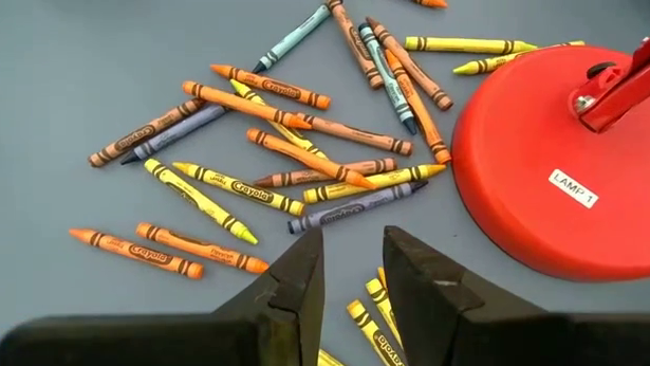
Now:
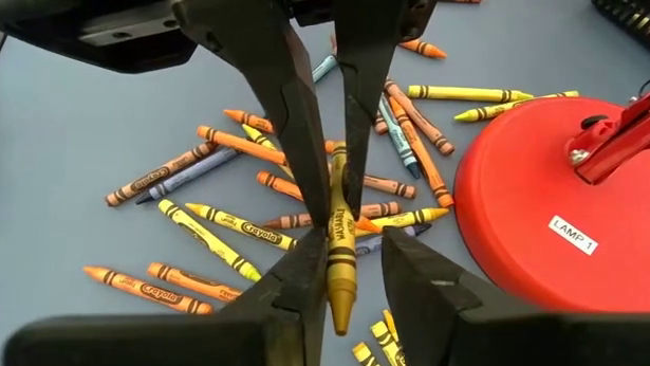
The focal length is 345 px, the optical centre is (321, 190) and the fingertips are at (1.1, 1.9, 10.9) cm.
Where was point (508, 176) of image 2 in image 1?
[509, 129]
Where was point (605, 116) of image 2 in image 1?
[613, 63]
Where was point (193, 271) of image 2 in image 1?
[183, 231]
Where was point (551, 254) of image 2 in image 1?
[549, 208]
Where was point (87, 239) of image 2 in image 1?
[71, 201]
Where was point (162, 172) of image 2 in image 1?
[147, 131]
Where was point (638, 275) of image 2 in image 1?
[638, 227]
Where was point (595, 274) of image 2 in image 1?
[594, 227]
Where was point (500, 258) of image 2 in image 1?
[498, 214]
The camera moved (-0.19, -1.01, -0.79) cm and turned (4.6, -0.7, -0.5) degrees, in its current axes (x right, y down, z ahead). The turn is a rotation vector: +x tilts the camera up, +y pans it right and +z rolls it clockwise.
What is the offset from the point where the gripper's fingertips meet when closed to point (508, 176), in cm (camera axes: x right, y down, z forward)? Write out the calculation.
Match in image 1: (509, 129)
Lens distortion: small
With the camera's turn undone = (509, 129) rotated by (-4.6, 0.7, 0.5) degrees = (513, 159)
Shift in y = 159 − 176 = -17 px
Pixels from centre = 159 − 190 = -31 px
Depth = (focal length × move down − pixels from centre × move ahead) ÷ shift = (345 × (-1.01) − (-31) × (-0.79)) ÷ (-17) = (-348.45 − 24.49) ÷ (-17) = -372.94 ÷ (-17) = 21.9 cm
Right of the camera = (x − centre x) × depth ÷ focal length = (508 − 321) × 21.9 ÷ 345 = 11.9 cm
Down from the camera = (y − centre y) × depth ÷ focal length = (176 − 190) × 21.9 ÷ 345 = -0.9 cm
From the fingertips = (right, down, depth) − fingertips = (11.9, -0.9, 21.9) − (1.1, 1.9, 10.9) = (10.8, -2.8, 11.0) cm
Between the fingers? no
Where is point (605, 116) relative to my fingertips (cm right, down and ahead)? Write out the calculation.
Match in image 1: (613, 63)
Lens distortion: small
With the camera's turn undone = (613, 63) rotated by (-4.6, 0.7, 0.5) degrees = (614, 95)
Shift in y = 95 − 116 = -21 px
Pixels from centre = 95 − 190 = -95 px
Depth = (focal length × move down − pixels from centre × move ahead) ÷ shift = (345 × (-1.01) − (-95) × (-0.79)) ÷ (-21) = (-348.45 − 75.05) ÷ (-21) = -423.5 ÷ (-21) = 20.2 cm
Right of the camera ≈ 16.8 cm
Down from the camera ≈ -4.3 cm
From the fingertips = (right, down, depth) − fingertips = (16.8, -4.3, 20.2) − (1.1, 1.9, 10.9) = (15.7, -6.2, 9.3) cm
Between the fingers? no
